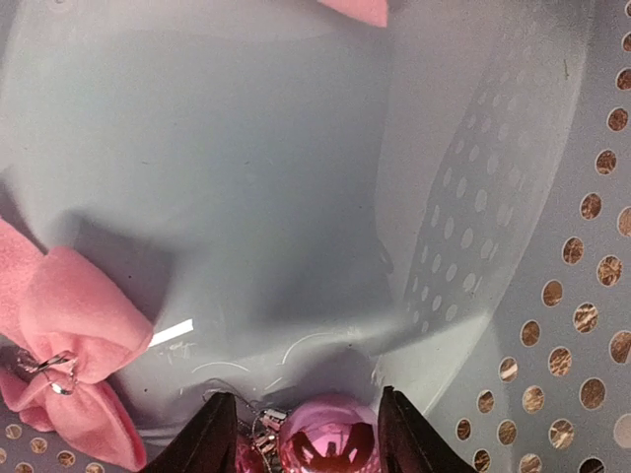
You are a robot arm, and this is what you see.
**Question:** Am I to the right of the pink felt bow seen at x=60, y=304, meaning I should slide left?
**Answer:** yes

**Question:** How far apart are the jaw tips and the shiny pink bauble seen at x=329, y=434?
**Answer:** 12 millimeters

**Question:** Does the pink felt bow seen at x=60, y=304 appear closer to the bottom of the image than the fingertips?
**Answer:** no

